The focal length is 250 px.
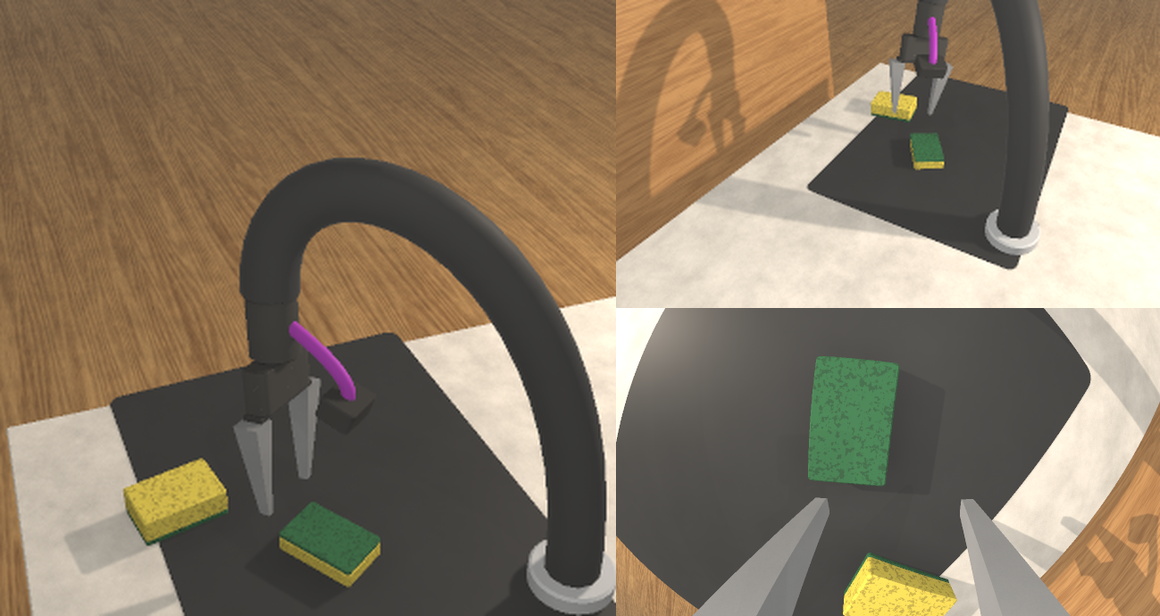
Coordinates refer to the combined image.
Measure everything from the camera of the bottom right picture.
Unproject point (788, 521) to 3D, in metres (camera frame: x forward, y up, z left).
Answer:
(0.223, -0.055, 0.095)

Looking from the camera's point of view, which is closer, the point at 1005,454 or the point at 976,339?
the point at 976,339

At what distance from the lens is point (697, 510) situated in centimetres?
21.4

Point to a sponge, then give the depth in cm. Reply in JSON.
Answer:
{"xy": [851, 420], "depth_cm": 17.9}

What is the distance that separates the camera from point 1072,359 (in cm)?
20.0

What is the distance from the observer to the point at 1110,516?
1.240 feet

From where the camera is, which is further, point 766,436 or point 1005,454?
point 1005,454

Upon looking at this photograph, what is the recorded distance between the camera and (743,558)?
0.231 meters

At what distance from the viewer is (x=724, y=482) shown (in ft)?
0.683

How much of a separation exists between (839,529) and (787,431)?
101 mm

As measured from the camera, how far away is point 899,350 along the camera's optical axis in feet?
0.627

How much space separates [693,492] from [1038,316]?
1.278ft

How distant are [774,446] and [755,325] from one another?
0.351 feet

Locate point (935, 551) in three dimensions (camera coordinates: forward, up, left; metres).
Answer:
(0.244, -0.091, -0.048)

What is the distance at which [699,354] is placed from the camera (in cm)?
17.5

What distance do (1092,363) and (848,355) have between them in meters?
0.260

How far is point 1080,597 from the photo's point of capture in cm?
33.7
